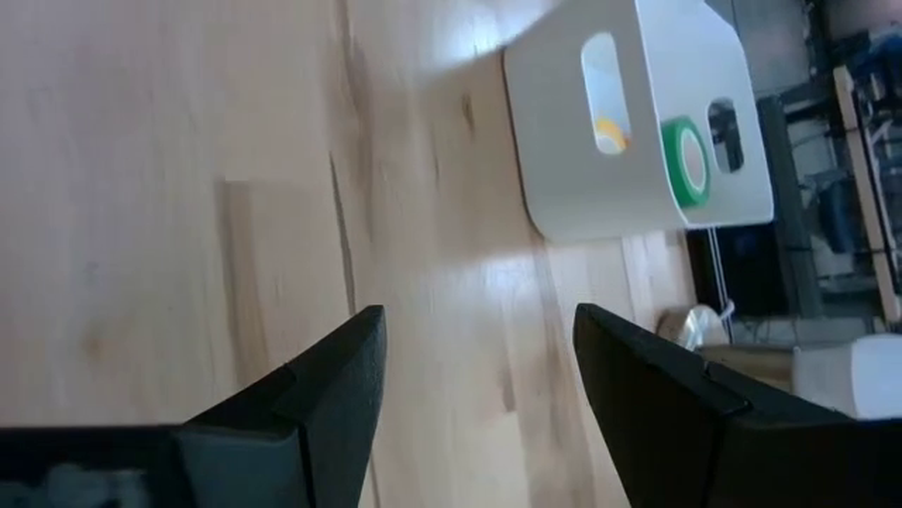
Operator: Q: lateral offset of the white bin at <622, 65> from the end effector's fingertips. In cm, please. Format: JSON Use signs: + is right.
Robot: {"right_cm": 6.9}
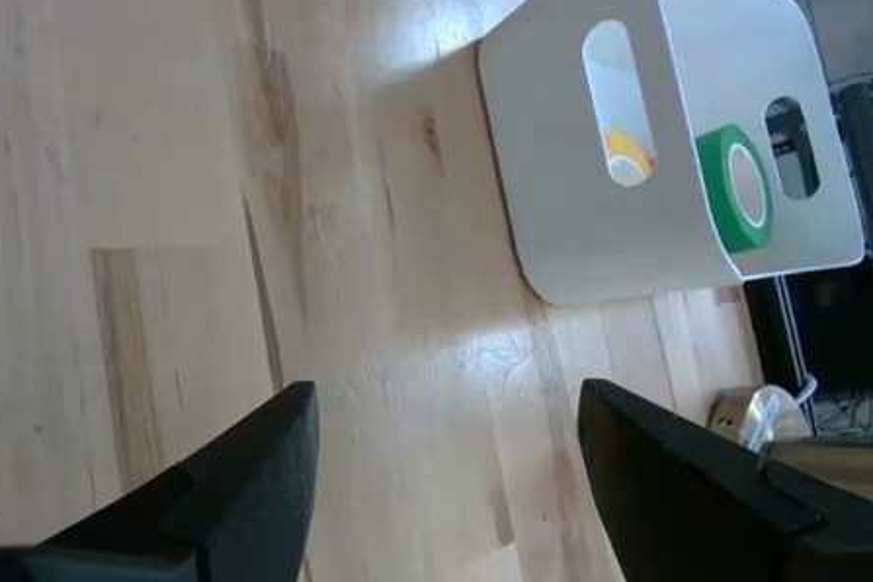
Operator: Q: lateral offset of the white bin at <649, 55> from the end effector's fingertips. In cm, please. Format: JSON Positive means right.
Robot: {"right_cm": 7.0}
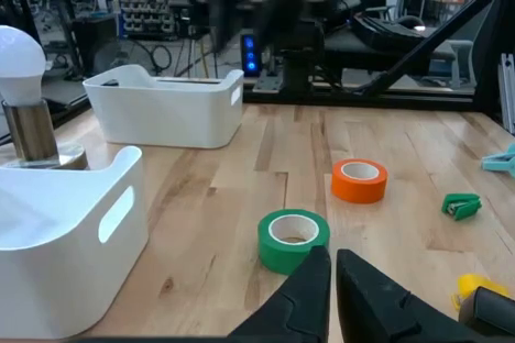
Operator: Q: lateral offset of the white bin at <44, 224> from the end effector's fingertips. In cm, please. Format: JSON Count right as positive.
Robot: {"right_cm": -24.3}
